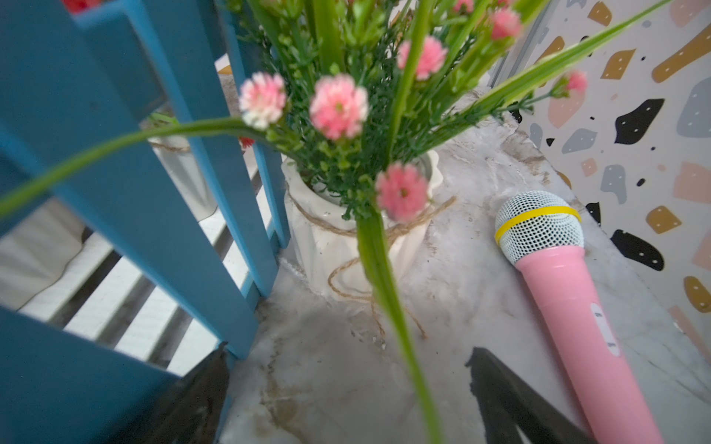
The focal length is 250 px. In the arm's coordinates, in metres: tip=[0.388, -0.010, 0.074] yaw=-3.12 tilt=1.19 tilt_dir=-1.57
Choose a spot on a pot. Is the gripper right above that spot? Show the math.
Pot: pixel (324, 248)
Where the gripper would land: (345, 391)
Error right in the image ≈ -0.014 m
Error up in the image ≈ 0.048 m
Image right, in the arm's axes = (cos(yaw), sin(yaw)) = (cos(-3.12), sin(-3.12)) = (-1.000, -0.022)
Image up, in the arm's axes = (-sin(yaw), cos(yaw)) = (0.022, -1.000)
Move = error right × image right + error up × image up = -0.014 × (-1.000, -0.022) + 0.048 × (0.022, -1.000) = (0.015, -0.048) m
Target = tip + move = (0.388, -0.010) + (0.015, -0.048) = (0.403, -0.058) m
Length of the move = √(0.015² + (-0.048)²) = 0.050 m
Lined up (within 0.02 m)? 0.050 ≥ 0.02, so no
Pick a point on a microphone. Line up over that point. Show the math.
Microphone: pixel (539, 230)
Where the gripper would land: (345, 391)
Error right in the image ≈ 0.123 m
Error up in the image ≈ 0.079 m
Image right, in the arm's axes = (cos(yaw), sin(yaw)) = (cos(-3.12), sin(-3.12)) = (-1.000, -0.022)
Image up, in the arm's axes = (-sin(yaw), cos(yaw)) = (0.022, -1.000)
Move = error right × image right + error up × image up = 0.123 × (-1.000, -0.022) + 0.079 × (0.022, -1.000) = (-0.121, -0.082) m
Target = tip + move = (0.388, -0.010) + (-0.121, -0.082) = (0.267, -0.092) m
Length of the move = √((-0.121)² + (-0.082)²) = 0.146 m
Lined up before the move (within 0.02 m)? 0.146 ≥ 0.02, so no
